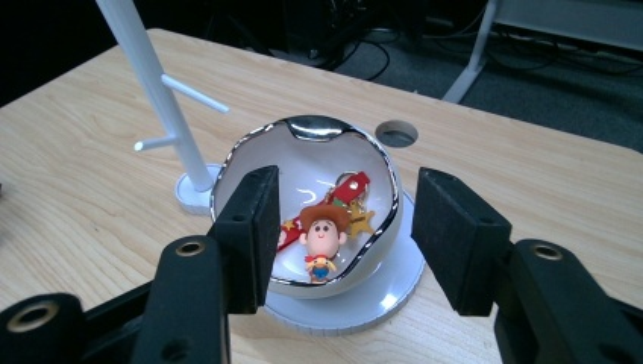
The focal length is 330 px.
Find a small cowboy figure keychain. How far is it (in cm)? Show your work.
Location: (325, 219)
Opposite edges: (301, 244), (343, 244)
Apparent size = 343 - 301 = 42 px
Physical size ~ 3.2 cm
Distance from the camera = focal length * physical size / apparent size = 330 * 3.2 / 42 = 25.1 cm
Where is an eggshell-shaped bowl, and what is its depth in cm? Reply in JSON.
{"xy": [311, 132], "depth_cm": 22.7}
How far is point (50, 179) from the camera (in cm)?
38.3
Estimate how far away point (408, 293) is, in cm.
25.1
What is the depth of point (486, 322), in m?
0.247
